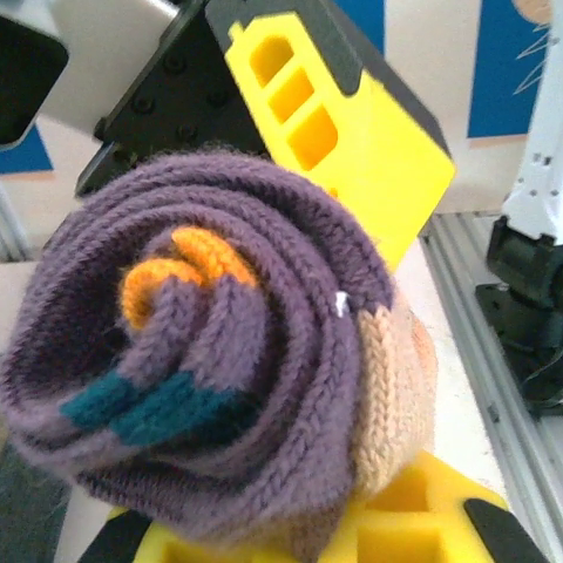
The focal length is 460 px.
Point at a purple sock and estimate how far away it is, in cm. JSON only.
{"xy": [209, 377], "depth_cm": 5.1}
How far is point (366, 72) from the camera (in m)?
0.083
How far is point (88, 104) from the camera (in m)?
0.140
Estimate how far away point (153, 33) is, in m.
0.131
